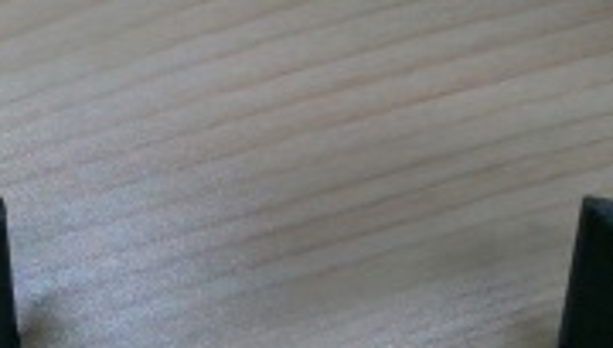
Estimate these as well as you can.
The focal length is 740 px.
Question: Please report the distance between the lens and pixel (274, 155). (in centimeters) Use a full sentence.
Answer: Pixel (274, 155) has a depth from the camera of 11.9 centimetres.

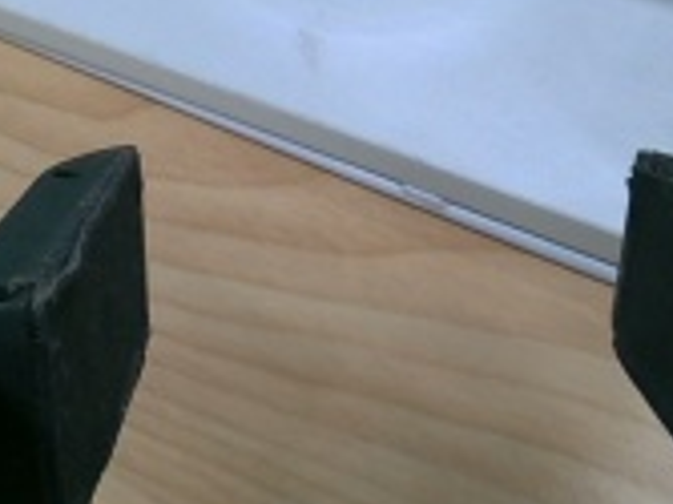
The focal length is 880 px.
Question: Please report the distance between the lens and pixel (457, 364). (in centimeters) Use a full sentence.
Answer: Pixel (457, 364) has a depth from the camera of 17.3 centimetres.

